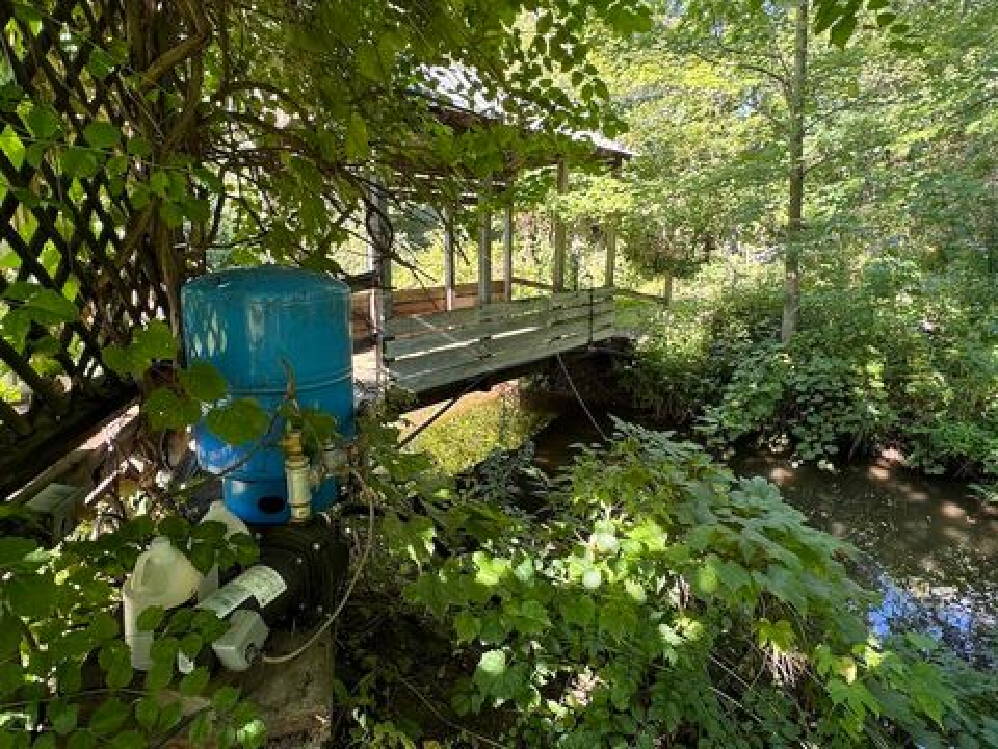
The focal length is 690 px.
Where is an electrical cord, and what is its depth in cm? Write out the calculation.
Pixel: (346, 593)
Edges: (287, 662), (373, 492)
Apparent span = sqrt((373 - 287)^2 + (662 - 492)^2) = 191 px
Real span ≈ 42.9 cm
Distance = focal length * real span / apparent span = 690 * 42.9 / 191 = 155.0 cm
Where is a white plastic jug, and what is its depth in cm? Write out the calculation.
Pixel: (154, 589)
Edges: (132, 666), (173, 546)
Apparent span = sqrt((173 - 132)^2 + (666 - 546)^2) = 127 px
Real span ≈ 27.6 cm
Distance = focal length * real span / apparent span = 690 * 27.6 / 127 = 150.0 cm
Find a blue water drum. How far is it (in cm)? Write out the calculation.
Pixel: (263, 365)
Edges: (269, 523), (271, 267)
Apparent span = sqrt((271 - 269)^2 + (523 - 267)^2) = 256 px
Real span ≈ 67.7 cm
Distance = focal length * real span / apparent span = 690 * 67.7 / 256 = 182.5 cm
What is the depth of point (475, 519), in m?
1.957
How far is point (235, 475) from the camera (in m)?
1.871
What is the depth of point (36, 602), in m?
1.147
